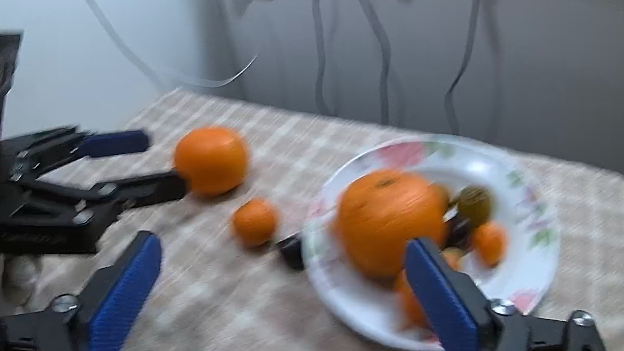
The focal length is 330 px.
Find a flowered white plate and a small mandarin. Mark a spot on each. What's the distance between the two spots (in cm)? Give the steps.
Flowered white plate: at (538, 269), depth ≈ 14.6 cm
Small mandarin: at (255, 221), depth ≈ 23.9 cm
Difference across the image ≈ 18.1 cm
Depth difference = 23.9 - 14.6 = 9.3 cm
Total distance = √(difference across the image² + depth difference²) = √(18.1² + 9.3²) = 20.3 cm
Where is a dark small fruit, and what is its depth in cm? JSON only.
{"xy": [291, 251], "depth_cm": 22.7}
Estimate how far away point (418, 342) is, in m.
0.138
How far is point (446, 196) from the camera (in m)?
0.217
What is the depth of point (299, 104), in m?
0.646
